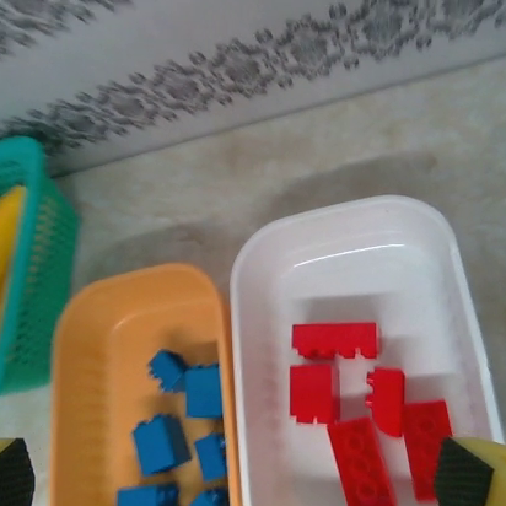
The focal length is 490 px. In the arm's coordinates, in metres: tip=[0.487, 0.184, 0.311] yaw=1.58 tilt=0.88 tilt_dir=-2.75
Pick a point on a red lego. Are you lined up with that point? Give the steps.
Red lego: at (364, 477)
Going straight down, the gripper lands at: (400, 455)
Gap right in the picture: about -0.024 m
Gap up in the picture: about -0.014 m
Picture right, in the arm's axes = (cos(yaw), sin(yaw)) = (cos(1.58), sin(1.58)) = (-0.009, 1.000)
Picture up, in the arm's axes = (-sin(yaw), cos(yaw)) = (-1.000, -0.009)
Move = gap right * picture right + gap up * picture up = -0.024 * (-0.009, 1.000) + (-0.014) * (-1.000, -0.009) = (0.014, -0.024) m
New position = tip + move = (0.487, 0.184) + (0.014, -0.024) = (0.501, 0.160) m
Distance to move = sqrt(0.014^2 + (-0.024)^2) = 0.028 m
Lined up (within 0.02 m)? 0.028 >= 0.02, so no
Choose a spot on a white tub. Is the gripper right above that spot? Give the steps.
White tub: at (377, 259)
Going straight down, the gripper lands at: (400, 455)
Gap right in the picture: about 0.000 m
Gap up in the picture: about 0.152 m
Picture right, in the arm's axes = (cos(yaw), sin(yaw)) = (cos(1.58), sin(1.58)) = (-0.009, 1.000)
Picture up, in the arm's axes = (-sin(yaw), cos(yaw)) = (-1.000, -0.009)
Move = gap right * picture right + gap up * picture up = 0.000 * (-0.009, 1.000) + 0.152 * (-1.000, -0.009) = (-0.152, -0.001) m
New position = tip + move = (0.487, 0.184) + (-0.152, -0.001) = (0.335, 0.183) m
Distance to move = sqrt((-0.152)^2 + (-0.001)^2) = 0.152 m
Lined up (within 0.02 m)? 0.152 >= 0.02, so no
